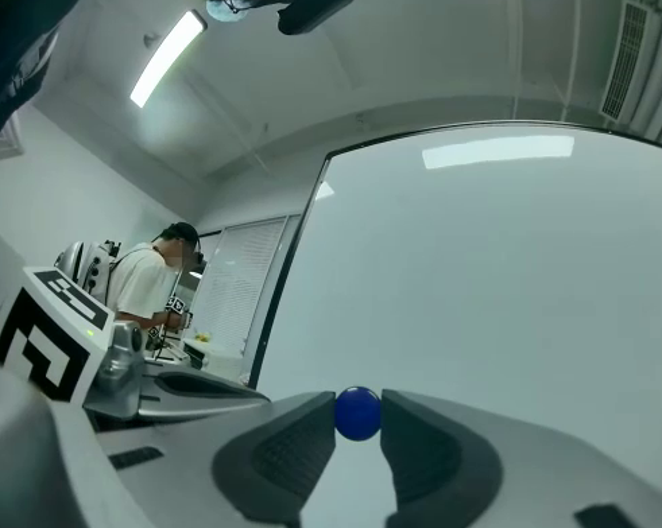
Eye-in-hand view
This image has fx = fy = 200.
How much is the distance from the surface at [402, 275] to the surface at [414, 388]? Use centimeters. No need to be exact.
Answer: I'd say 13 centimeters.
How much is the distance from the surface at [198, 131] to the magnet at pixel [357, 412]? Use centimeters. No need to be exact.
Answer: I'd say 333 centimeters.
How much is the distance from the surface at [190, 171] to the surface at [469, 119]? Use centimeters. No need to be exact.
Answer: I'd say 384 centimeters.
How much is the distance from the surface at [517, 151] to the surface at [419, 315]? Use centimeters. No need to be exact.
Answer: I'd say 31 centimeters.
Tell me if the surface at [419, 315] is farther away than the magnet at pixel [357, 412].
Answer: yes
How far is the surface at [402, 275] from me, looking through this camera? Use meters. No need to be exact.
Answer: Looks like 0.24 meters.
